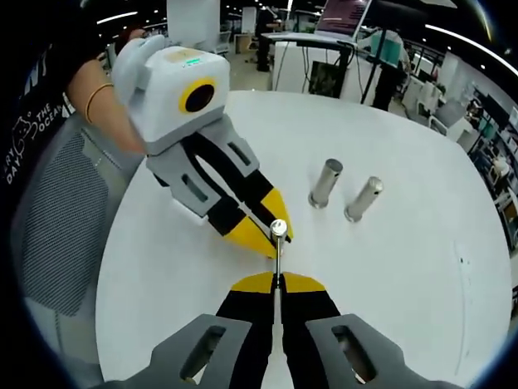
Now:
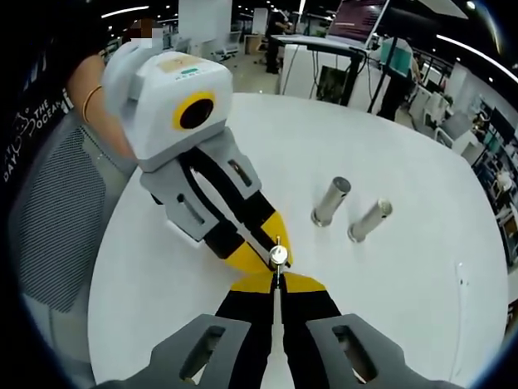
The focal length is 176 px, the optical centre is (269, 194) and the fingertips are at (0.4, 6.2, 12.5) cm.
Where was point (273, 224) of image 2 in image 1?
[272, 200]
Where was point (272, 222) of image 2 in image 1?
[271, 197]
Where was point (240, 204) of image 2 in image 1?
[240, 182]
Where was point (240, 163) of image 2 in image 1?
[238, 145]
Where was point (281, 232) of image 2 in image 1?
[280, 208]
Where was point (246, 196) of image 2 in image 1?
[245, 174]
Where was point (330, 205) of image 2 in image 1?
[325, 185]
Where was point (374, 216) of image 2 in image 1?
[367, 194]
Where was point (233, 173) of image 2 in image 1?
[233, 154]
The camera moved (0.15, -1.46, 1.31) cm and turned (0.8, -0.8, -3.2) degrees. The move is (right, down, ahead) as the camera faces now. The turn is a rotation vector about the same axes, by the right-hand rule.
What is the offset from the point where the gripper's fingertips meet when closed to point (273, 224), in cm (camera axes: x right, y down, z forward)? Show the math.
Same point in image 1: (272, 200)
Lens distortion: small
With the camera's turn undone = (272, 200) rotated by (-0.8, 0.8, 3.2) degrees = (274, 203)
Parallax in y = 203 - 224 = -21 px
Pixels from centre = 203 - 194 = 9 px
Depth = (focal length * move down - pixels from centre * move ahead) / parallax = (176 * (-1.46) - 9 * 1.31) / (-21) = (-256.96 - 11.79) / (-21) = -268.75 / (-21) = 12.8 cm
Right of the camera = (x - centre x) * depth / focal length = (273 - 269) * 12.8 / 176 = 0.3 cm
Down from the camera = (y - centre y) * depth / focal length = (224 - 194) * 12.8 / 176 = 2.2 cm
Offset = (right, down, depth) - fingertips = (0.3, 2.2, 12.8) - (0.4, 6.2, 12.5) = (-0.1, -4.0, 0.3) cm
Between the fingers? no
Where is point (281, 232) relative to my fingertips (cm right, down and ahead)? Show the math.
Same point in image 1: (280, 208)
Lens distortion: small
With the camera's turn undone = (280, 208) rotated by (-0.8, 0.8, 3.2) degrees = (282, 211)
Parallax in y = 211 - 232 = -21 px
Pixels from centre = 211 - 194 = 17 px
Depth = (focal length * move down - pixels from centre * move ahead) / parallax = (176 * (-1.46) - 17 * 1.31) / (-21) = (-256.96 - 22.27) / (-21) = -279.23 / (-21) = 13.3 cm
Right of the camera = (x - centre x) * depth / focal length = (281 - 269) * 13.3 / 176 = 0.9 cm
Down from the camera = (y - centre y) * depth / focal length = (232 - 194) * 13.3 / 176 = 2.9 cm
Offset = (right, down, depth) - fingertips = (0.9, 2.9, 13.3) - (0.4, 6.2, 12.5) = (0.5, -3.3, 0.8) cm
Between the fingers? no
